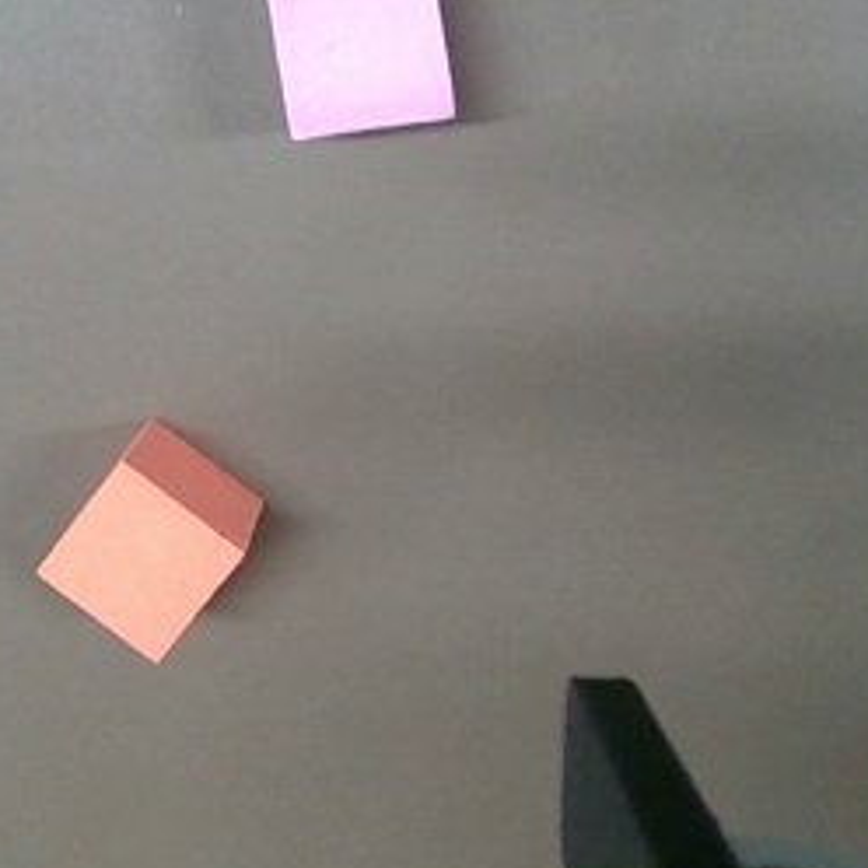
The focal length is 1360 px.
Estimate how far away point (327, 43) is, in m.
0.49
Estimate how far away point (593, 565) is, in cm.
56.4
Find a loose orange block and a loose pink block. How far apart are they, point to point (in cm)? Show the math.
Loose orange block: at (152, 537), depth ≈ 52.0 cm
Loose pink block: at (358, 43), depth ≈ 48.5 cm
Difference across the image ≈ 19.9 cm
Depth difference = 52.0 − 48.5 = 3.5 cm
Total distance = √(difference across the image² + depth difference²) = √(19.9² + 3.5²) = 20.2 cm
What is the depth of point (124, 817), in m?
0.61
